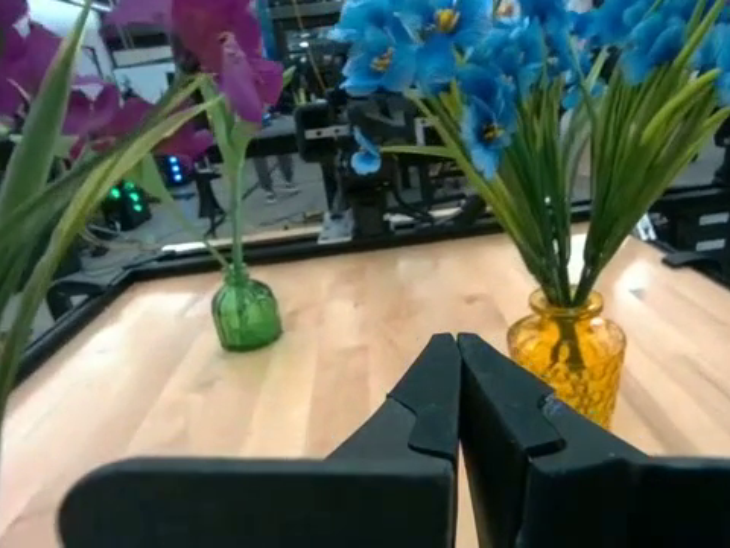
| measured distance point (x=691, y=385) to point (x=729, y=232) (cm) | 53.2 |
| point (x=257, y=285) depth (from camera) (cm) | 52.7 |
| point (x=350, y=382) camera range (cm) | 43.2 |
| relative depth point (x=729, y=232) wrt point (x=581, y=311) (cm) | 45.0 |
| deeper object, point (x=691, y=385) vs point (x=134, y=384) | point (x=134, y=384) |
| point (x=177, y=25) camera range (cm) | 8.7 |
